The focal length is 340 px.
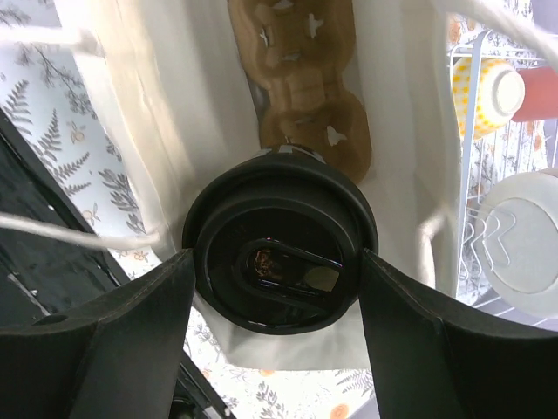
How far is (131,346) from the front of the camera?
3.29 inches

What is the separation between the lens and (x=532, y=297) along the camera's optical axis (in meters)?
0.461

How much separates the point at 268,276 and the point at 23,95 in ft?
0.926

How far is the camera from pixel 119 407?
0.079 meters

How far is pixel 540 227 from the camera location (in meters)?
0.441

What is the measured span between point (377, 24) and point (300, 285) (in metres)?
0.121

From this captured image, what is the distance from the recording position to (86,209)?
0.325 meters

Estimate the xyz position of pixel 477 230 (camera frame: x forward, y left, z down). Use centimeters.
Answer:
(55.3, -32.2, 2.8)

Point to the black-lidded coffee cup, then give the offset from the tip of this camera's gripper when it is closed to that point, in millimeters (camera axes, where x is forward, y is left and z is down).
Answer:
(281, 218), offset (-14, -2, -17)

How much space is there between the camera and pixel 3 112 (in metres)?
0.284

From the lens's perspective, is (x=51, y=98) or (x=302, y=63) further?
(x=51, y=98)

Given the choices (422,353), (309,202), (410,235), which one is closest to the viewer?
(422,353)

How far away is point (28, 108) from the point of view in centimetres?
28.9

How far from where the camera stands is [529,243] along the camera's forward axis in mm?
457

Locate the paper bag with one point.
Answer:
(131, 131)

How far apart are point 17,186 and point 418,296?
0.343 m

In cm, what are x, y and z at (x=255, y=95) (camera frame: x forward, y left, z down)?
(20.0, 1.4, -6.9)

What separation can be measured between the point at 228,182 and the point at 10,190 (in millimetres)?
267

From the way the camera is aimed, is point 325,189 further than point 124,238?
No
